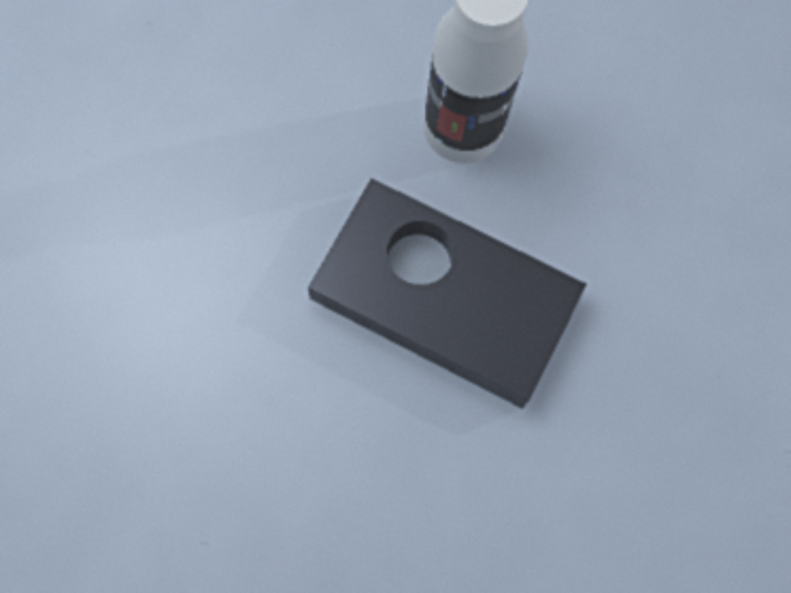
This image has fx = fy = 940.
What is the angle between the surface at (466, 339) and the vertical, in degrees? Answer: approx. 90°
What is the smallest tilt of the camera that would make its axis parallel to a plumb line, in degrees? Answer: approx. 17°
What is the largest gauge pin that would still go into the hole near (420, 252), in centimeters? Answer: approx. 3.3 cm
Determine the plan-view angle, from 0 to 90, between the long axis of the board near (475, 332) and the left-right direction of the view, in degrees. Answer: approx. 28°
